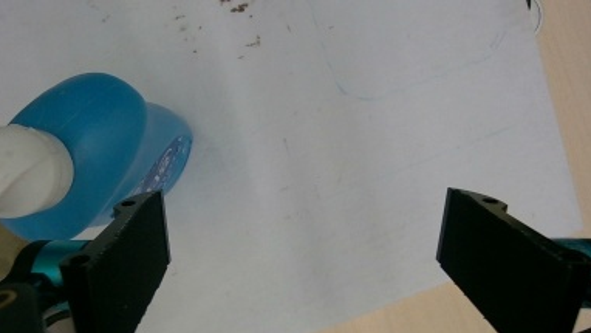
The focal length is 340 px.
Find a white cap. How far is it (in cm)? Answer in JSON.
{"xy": [8, 181], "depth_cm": 10.9}
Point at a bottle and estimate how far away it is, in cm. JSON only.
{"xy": [90, 149], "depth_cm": 13.7}
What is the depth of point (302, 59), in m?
0.309
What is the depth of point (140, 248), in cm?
8.4
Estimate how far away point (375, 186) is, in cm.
32.5
